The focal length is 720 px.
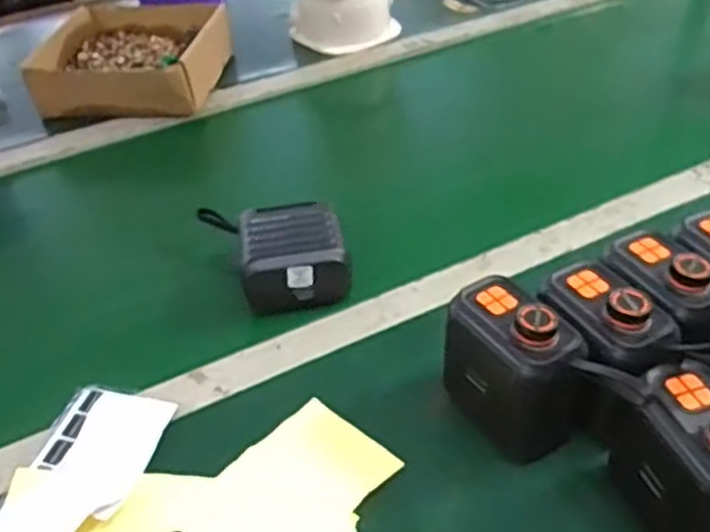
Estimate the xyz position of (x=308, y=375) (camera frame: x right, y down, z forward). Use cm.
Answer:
(-3.5, 8.3, 54.7)

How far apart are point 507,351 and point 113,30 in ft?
2.605

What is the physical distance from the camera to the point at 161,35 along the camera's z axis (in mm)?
1023

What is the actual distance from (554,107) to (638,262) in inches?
31.43

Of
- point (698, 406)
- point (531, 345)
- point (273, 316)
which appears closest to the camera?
point (698, 406)

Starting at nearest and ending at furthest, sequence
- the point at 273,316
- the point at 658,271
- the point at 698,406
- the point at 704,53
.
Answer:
1. the point at 698,406
2. the point at 658,271
3. the point at 273,316
4. the point at 704,53

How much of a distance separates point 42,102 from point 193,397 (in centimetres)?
51.1

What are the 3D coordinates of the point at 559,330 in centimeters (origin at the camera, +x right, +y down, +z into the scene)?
(12.3, 3.9, 43.6)

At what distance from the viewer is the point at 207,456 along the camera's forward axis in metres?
0.492

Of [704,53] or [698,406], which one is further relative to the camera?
[704,53]

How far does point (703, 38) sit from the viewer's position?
1218 millimetres

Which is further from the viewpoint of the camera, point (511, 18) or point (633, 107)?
point (633, 107)

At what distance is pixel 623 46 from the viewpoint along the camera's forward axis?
120.6 cm

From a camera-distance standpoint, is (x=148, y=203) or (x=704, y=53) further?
(x=704, y=53)

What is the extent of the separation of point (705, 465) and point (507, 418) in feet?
0.462

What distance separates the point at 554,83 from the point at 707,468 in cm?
94.0

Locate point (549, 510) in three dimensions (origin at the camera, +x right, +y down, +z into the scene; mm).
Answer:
(120, 152, 449)

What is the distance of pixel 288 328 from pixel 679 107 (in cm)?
98.3

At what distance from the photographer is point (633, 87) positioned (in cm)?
124.9

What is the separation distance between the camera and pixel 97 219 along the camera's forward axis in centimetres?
82.2

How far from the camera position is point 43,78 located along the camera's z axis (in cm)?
85.4

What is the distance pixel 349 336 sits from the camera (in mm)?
575

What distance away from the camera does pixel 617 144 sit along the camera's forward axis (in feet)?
4.243
